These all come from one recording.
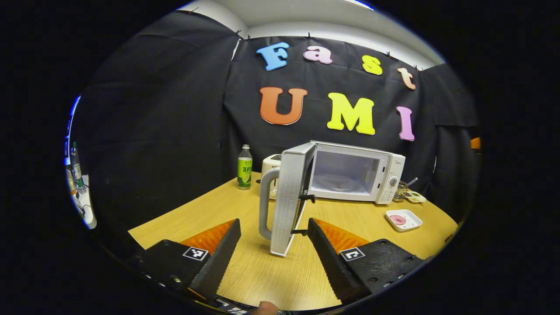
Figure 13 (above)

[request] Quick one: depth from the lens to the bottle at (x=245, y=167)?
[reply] 51.3cm
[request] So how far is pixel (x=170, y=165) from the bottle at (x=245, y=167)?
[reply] 43.2cm
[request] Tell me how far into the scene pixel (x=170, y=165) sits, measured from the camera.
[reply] 56.2cm
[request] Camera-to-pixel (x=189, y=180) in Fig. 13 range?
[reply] 67.8cm
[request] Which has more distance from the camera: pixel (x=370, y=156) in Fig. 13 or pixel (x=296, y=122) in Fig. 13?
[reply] Pixel (x=296, y=122) in Fig. 13
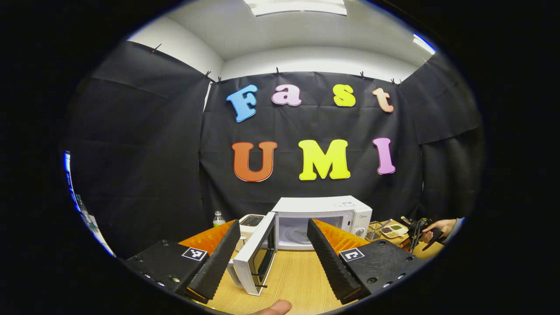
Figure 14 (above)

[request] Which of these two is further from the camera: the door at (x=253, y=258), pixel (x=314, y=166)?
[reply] Pixel (x=314, y=166)
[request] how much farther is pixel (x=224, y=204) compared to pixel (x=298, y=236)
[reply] 30.6cm
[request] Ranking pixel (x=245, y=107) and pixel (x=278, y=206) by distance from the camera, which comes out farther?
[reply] Pixel (x=245, y=107)
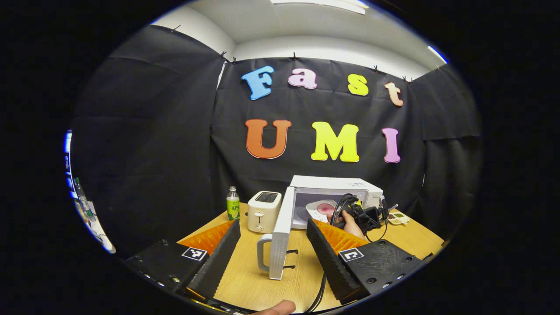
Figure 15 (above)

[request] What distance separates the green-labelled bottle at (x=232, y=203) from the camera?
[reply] 54.2cm
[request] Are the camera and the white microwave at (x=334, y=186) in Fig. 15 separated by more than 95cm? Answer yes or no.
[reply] No
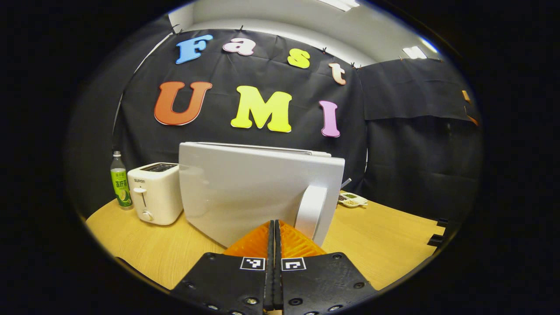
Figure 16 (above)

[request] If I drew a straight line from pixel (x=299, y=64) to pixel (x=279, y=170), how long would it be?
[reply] 101.0cm
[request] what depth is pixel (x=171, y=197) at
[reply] 26.6cm
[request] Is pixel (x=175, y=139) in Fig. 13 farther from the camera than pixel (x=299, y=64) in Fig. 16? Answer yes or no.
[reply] No
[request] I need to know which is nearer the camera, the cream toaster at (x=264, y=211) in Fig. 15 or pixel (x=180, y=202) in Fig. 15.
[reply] The cream toaster at (x=264, y=211) in Fig. 15
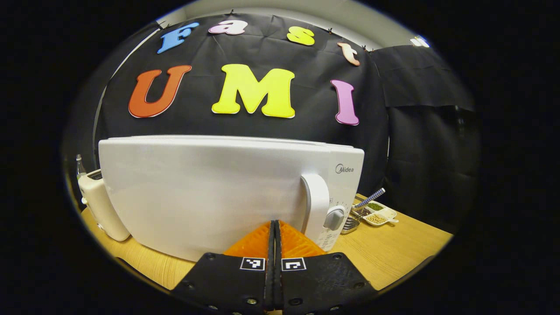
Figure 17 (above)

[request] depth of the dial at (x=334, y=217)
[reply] 16.1cm
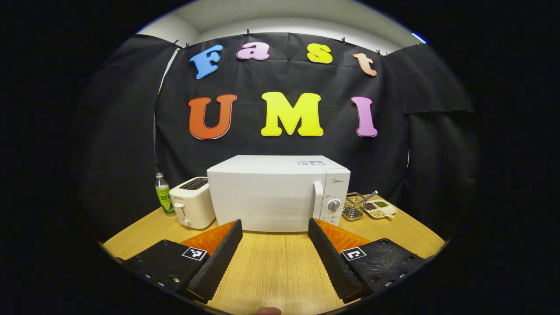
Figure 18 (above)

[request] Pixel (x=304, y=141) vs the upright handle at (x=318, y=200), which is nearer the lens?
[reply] The upright handle at (x=318, y=200)
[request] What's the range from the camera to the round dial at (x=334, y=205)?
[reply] 34.4cm
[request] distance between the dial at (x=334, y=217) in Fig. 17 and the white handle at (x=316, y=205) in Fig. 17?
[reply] 7.2cm
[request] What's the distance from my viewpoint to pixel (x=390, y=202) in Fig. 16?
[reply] 83.6cm
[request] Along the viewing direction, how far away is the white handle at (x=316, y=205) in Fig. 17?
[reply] 11.6cm
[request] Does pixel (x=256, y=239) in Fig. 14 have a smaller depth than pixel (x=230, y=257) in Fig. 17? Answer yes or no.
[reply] No
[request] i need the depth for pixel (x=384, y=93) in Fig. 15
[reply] 75.6cm
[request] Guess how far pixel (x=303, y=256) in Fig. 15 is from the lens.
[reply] 36.4cm
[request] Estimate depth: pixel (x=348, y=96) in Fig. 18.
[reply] 67.7cm
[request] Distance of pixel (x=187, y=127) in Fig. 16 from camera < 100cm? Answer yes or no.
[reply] Yes
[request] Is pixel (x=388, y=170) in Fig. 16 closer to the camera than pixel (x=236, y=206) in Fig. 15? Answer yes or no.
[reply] No
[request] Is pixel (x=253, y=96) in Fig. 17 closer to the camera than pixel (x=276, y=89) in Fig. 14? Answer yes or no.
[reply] Yes
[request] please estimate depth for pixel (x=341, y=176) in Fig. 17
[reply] 15.6cm
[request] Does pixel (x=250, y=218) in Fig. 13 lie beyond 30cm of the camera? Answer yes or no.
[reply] Yes
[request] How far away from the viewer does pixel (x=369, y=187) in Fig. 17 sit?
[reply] 68.6cm
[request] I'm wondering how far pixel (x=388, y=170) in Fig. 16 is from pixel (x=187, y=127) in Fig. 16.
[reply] 134.6cm
